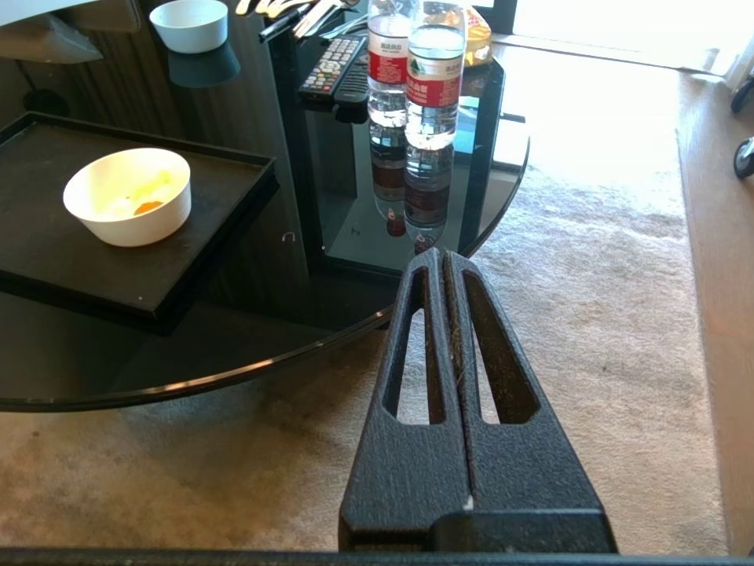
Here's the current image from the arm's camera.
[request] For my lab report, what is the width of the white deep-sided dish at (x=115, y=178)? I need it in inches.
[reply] 4.7in
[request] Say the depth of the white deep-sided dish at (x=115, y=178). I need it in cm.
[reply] 52.7cm
